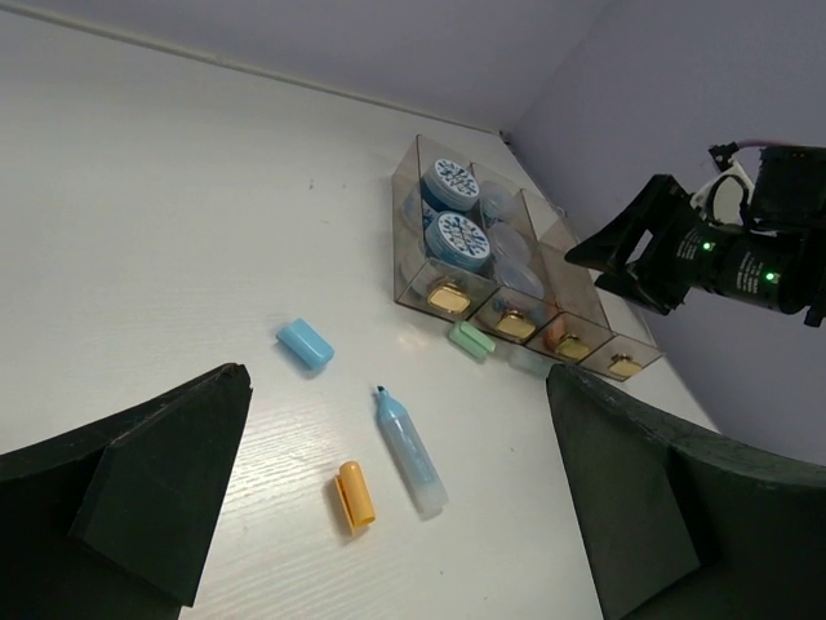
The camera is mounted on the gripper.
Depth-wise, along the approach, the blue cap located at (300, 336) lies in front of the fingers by 14.8cm.
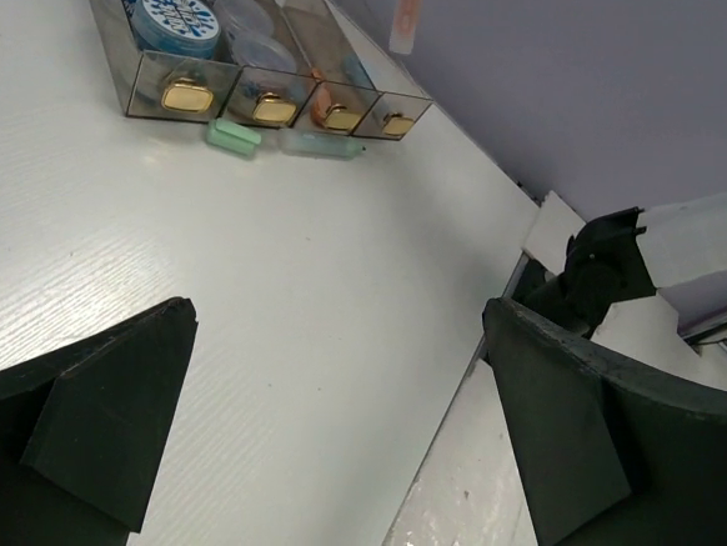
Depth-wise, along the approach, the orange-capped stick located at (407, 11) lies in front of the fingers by 38.7cm.
